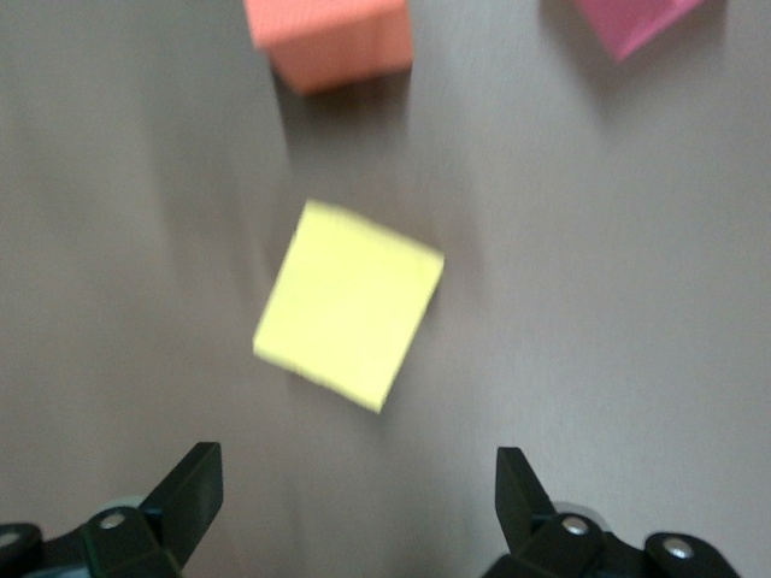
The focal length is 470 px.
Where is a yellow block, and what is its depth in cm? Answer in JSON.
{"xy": [343, 312], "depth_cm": 18.5}
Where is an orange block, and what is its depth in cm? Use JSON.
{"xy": [322, 45], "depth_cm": 18.6}
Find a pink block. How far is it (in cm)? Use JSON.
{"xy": [624, 24], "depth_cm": 19.7}
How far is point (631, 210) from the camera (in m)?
0.225
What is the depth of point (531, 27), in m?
0.220
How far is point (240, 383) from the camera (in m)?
0.258
